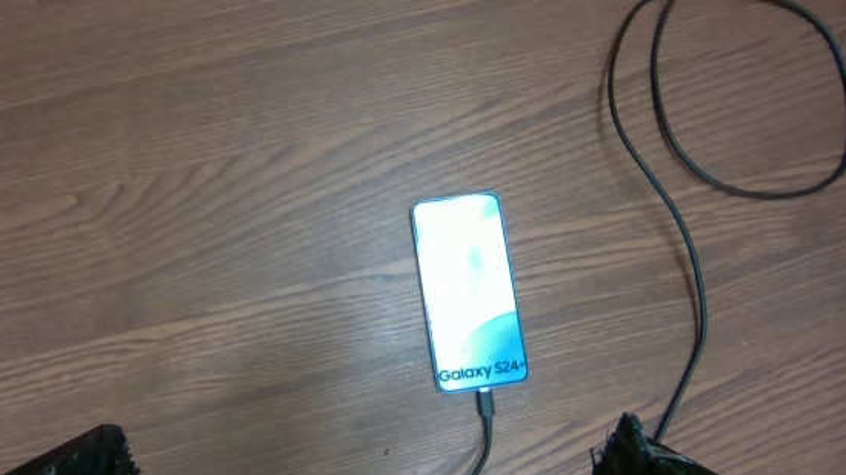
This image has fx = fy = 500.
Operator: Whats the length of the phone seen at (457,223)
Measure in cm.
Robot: 15.7
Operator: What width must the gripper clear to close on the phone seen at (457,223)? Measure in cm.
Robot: 7.5
